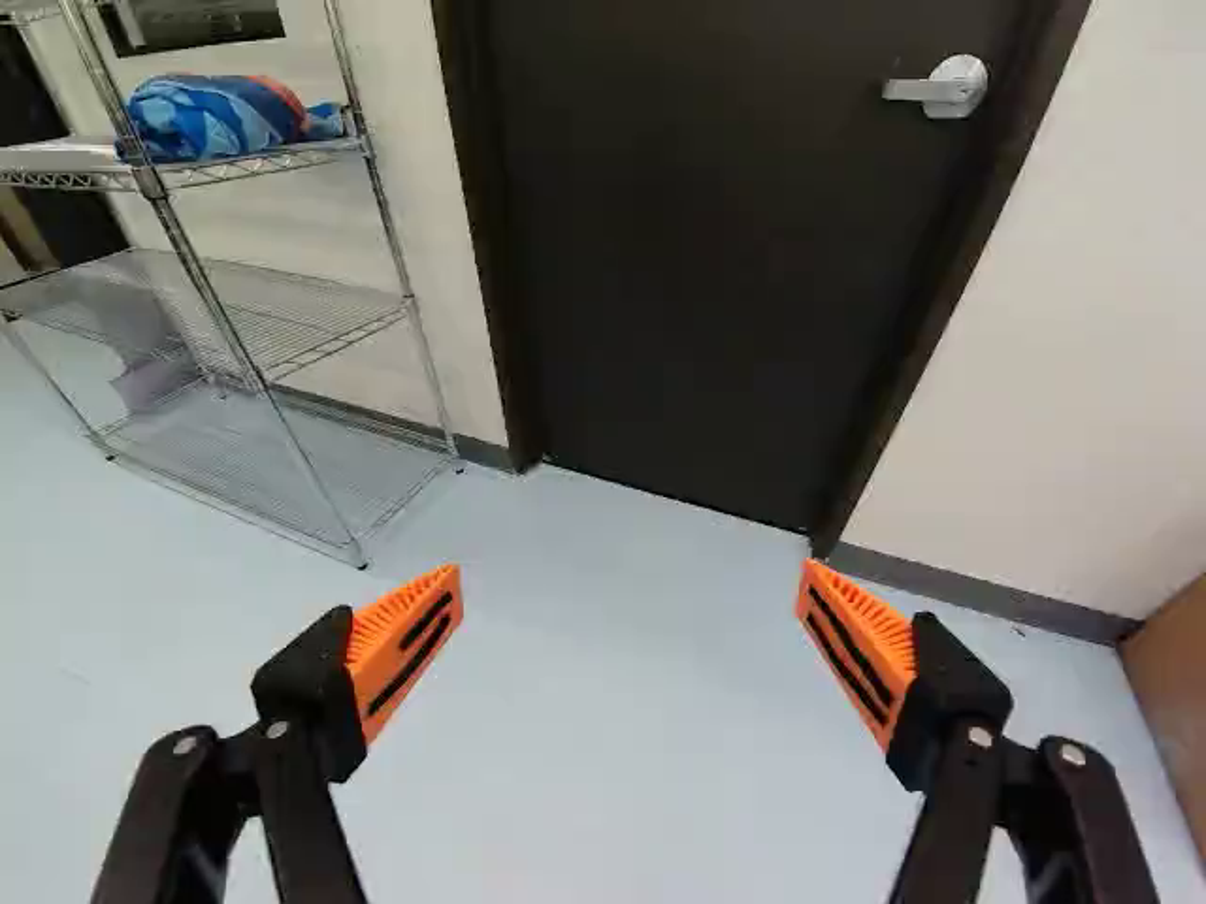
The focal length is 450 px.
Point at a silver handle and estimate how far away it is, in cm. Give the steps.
Location: (952, 93)
Opposite edges: (884, 86), (986, 86)
Size in pixels = 986 − 884 = 102 px
Actual size ≈ 14.1 cm
Distance = focal length × actual size ÷ size in pixels = 450 × 14.1 ÷ 102 = 62.2 cm
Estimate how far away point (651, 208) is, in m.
0.927
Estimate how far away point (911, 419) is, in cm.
93.7
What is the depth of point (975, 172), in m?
0.683
